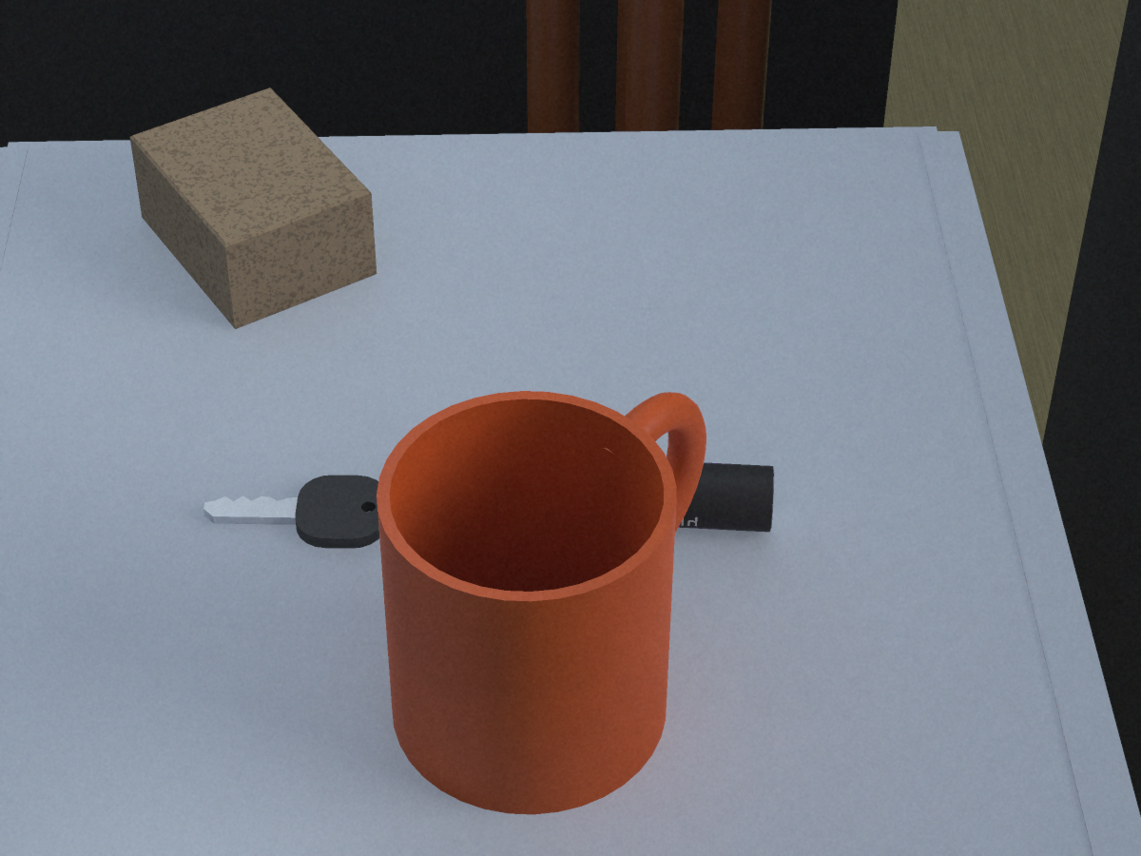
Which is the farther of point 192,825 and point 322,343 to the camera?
point 322,343

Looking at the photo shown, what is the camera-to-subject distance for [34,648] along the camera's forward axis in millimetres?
619

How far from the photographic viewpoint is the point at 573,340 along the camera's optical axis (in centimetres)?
71.1

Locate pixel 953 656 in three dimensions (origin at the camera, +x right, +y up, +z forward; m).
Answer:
(0.101, -0.060, 0.618)

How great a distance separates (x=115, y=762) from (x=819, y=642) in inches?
7.27

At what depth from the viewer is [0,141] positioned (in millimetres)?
1400

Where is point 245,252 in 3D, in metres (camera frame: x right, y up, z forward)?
(-0.096, 0.052, 0.697)

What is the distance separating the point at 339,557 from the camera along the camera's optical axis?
644 millimetres

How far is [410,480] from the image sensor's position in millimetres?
572

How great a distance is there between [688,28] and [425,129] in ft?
0.556

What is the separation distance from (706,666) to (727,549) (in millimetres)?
43

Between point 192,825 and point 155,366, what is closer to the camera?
point 192,825

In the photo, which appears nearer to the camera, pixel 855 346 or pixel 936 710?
pixel 936 710

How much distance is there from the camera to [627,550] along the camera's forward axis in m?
0.596

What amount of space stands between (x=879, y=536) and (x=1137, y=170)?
2.525 ft

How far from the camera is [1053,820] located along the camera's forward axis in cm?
57.9

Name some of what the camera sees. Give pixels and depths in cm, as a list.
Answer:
- mug (537, 658): 54.1 cm
- box (254, 206): 70.4 cm

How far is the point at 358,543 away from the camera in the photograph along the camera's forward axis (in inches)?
25.40
